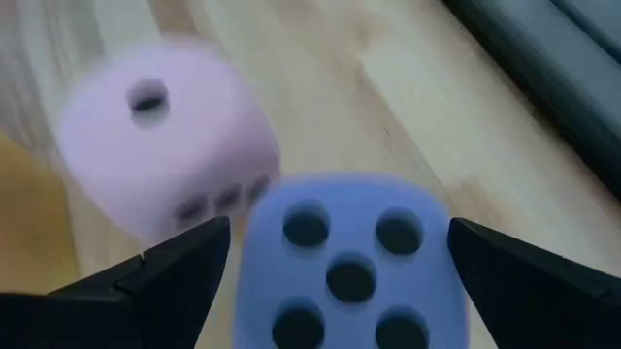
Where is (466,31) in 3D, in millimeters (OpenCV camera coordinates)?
(127, -118, 259)

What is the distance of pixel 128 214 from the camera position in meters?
0.122

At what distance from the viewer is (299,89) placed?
23.7 centimetres

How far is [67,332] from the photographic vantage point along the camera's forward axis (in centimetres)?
4.5

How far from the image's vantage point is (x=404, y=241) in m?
0.112

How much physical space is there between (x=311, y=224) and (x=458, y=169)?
0.459 feet

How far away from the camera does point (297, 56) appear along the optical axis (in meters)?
0.250

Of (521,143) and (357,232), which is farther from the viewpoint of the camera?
(521,143)

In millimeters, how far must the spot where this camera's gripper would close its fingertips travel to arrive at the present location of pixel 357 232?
7

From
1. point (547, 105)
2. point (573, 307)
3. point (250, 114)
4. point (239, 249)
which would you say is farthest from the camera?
point (547, 105)

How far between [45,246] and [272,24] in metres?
0.219

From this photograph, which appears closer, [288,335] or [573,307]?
[573,307]

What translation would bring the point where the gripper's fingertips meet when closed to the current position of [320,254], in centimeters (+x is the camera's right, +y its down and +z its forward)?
(-0.8, 0.9, 0.1)

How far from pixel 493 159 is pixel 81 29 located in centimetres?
33.9

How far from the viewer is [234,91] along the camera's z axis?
14.0 centimetres

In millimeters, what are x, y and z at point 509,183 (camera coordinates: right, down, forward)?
(131, 6, 207)

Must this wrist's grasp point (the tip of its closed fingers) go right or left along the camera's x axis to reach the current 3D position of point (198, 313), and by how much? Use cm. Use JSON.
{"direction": "left", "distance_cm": 4.1}

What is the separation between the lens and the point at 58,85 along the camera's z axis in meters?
0.240

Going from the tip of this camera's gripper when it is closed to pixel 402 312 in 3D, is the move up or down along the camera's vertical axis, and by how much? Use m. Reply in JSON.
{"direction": "down", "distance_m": 0.027}

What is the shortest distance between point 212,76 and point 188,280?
0.097m

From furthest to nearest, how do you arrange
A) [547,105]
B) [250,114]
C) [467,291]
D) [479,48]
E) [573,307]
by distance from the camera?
[479,48], [547,105], [250,114], [467,291], [573,307]

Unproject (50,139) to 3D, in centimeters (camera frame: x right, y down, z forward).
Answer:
(-18.4, -2.5, 22.1)

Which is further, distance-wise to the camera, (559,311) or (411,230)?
(411,230)

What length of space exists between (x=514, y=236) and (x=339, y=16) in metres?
0.213

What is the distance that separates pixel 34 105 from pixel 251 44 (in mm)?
168

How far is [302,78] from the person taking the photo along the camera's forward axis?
24.2 cm

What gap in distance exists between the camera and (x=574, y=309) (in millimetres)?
61
